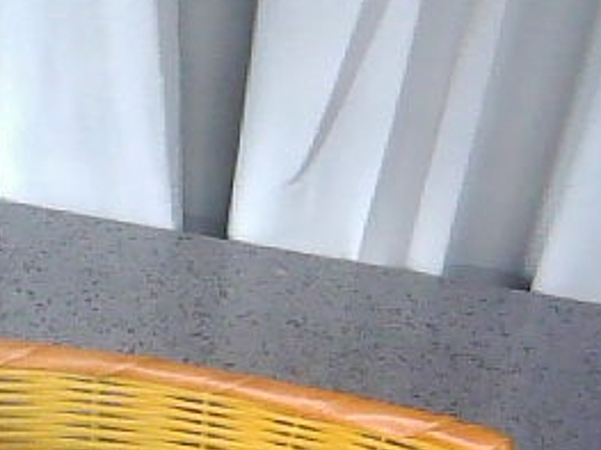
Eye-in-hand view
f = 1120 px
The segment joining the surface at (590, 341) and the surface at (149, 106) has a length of 27.8 cm.
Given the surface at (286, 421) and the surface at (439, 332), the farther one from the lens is the surface at (439, 332).
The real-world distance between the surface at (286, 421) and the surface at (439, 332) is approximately 16.7 cm.
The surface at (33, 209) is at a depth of 65.6 cm.
